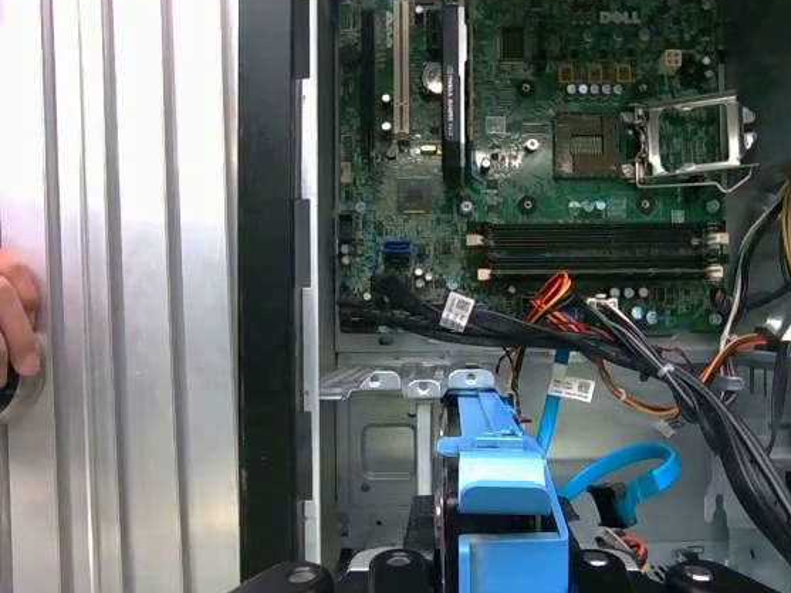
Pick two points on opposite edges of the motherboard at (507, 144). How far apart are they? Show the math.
Actual size ≈ 24.7 cm
Edges: (341, 143), (749, 146)
Size in pixels = √((749 − 341)² + (146 − 143)²) = 408 px
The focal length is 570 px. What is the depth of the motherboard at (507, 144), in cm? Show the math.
Distance = focal length × actual size / size in pixels = 570 × 24.7 / 408 = 34.5 cm
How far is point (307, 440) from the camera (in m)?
0.201
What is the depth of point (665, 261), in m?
0.347
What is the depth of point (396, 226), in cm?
35.4
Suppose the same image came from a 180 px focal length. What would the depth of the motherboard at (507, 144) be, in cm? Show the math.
Distance = focal length × actual size / size in pixels = 180 × 24.7 / 408 = 10.9 cm
